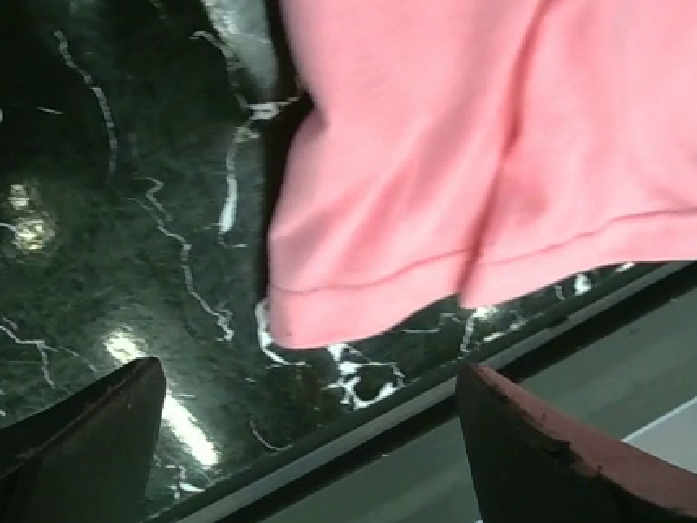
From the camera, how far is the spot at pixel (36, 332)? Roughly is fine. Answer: 18 centimeters
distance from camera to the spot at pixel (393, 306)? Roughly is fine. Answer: 22 centimeters
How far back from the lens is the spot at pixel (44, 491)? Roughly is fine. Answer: 8 centimeters
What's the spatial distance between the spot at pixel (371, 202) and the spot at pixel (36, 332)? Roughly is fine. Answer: 11 centimeters
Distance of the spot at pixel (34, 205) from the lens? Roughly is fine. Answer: 16 centimeters
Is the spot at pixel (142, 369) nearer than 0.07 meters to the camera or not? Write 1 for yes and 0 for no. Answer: 0
